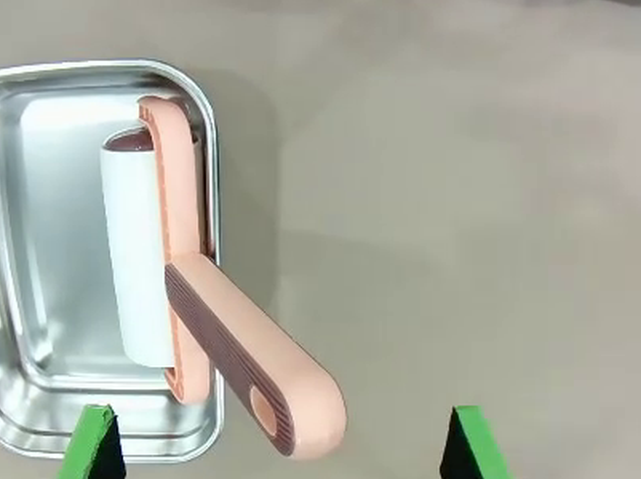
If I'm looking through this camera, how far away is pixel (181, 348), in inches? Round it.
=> ~9 in
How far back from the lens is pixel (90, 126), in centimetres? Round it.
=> ~26 cm
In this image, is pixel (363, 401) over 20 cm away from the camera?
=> Yes
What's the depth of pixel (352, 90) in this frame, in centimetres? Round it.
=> ~27 cm
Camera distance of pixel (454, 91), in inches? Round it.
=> ~11 in
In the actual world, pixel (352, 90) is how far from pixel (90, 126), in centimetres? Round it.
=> ~13 cm
